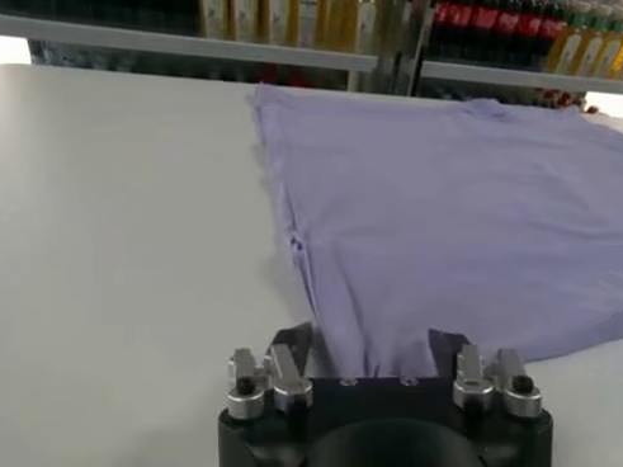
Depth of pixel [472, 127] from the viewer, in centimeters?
50.2 centimeters.
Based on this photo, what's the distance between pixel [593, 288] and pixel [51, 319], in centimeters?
35.0 centimeters.
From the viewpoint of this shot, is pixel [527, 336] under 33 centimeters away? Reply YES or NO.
YES.
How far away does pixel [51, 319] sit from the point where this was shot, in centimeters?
23.4 centimeters.
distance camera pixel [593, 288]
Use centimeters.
28.9 centimeters.
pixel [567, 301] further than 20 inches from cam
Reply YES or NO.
NO.
